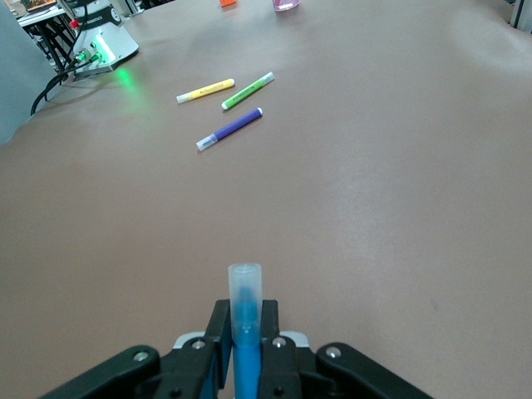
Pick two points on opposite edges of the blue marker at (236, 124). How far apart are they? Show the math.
Actual size ≈ 13.0 cm
Opposite edges: (198, 147), (261, 110)
Size in the image = √((261 − 198)² + (147 − 110)²) = 73 px
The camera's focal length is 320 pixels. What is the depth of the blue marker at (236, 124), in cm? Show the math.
Depth = focal length × actual size ÷ size in the image = 320 × 13.0 ÷ 73 = 57.0 cm
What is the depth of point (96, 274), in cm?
41.9
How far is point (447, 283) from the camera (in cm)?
29.2
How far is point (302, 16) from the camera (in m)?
0.901
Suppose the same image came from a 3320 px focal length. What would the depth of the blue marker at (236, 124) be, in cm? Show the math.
Depth = focal length × actual size ÷ size in the image = 3320 × 13.0 ÷ 73 = 591.2 cm
